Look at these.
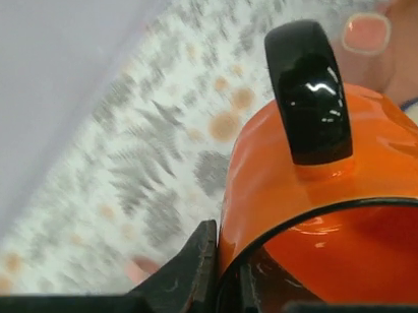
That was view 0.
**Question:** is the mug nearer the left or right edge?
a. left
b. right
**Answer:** b. right

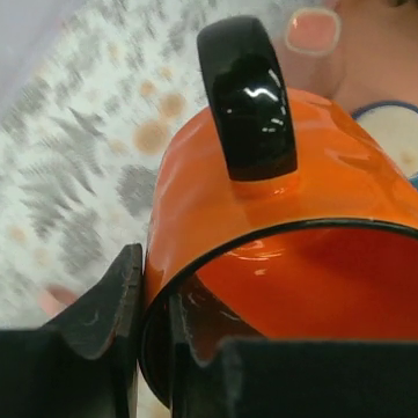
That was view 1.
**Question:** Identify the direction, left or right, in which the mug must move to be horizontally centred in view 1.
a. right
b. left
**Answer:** b. left

